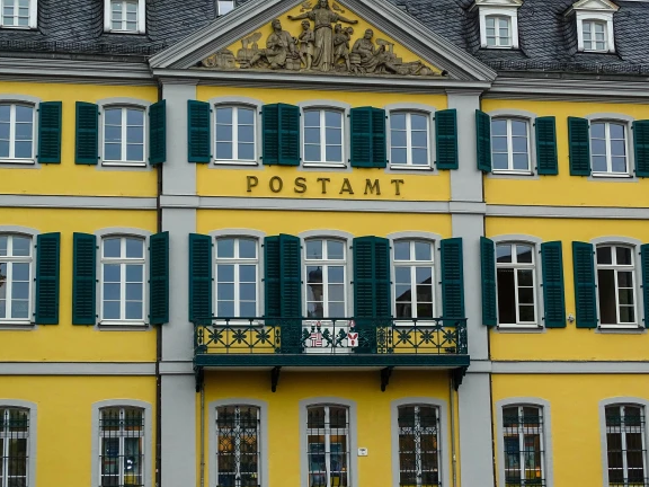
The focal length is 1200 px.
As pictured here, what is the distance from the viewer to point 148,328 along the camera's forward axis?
87.5 feet

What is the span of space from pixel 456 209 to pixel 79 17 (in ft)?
33.4

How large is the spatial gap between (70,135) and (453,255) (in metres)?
9.21

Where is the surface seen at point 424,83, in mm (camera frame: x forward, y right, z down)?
(28531, 2352, -3763)

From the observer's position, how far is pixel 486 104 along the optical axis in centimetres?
2927

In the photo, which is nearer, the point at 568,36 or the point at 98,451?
the point at 98,451

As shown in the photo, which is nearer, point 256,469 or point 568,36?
point 256,469

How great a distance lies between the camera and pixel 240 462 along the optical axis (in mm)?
26462

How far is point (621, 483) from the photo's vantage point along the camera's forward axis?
2818cm

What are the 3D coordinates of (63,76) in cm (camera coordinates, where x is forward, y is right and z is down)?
(2727, -593, -381)

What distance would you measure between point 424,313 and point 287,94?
602cm

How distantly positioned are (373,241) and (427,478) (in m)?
5.53

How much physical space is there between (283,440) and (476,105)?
30.1 feet

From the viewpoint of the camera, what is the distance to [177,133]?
27.4 m

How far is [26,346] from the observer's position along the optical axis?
2613cm

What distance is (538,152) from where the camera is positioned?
95.5ft

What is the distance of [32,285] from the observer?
86.8ft

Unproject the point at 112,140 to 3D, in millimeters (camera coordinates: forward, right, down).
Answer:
(27490, -4871, -2365)

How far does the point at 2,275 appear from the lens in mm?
26522

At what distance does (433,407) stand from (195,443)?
5545 millimetres
